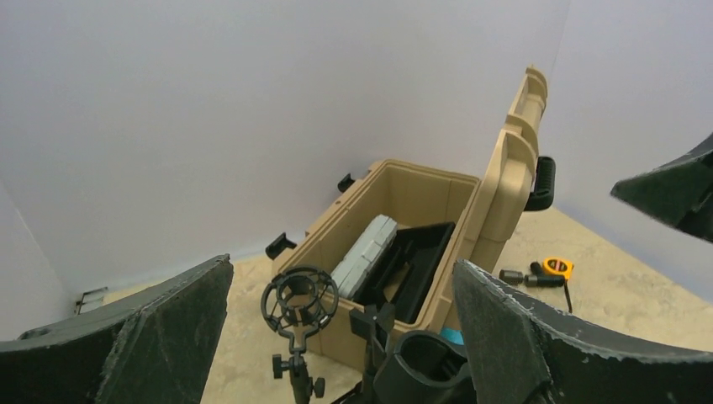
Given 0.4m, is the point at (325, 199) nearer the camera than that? No.
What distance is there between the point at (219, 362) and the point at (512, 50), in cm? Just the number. 91.1
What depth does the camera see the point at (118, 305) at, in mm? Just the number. 91
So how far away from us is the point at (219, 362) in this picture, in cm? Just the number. 59.8
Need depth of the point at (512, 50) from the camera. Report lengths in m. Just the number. 0.861
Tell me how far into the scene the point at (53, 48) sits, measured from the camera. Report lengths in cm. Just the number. 53.4
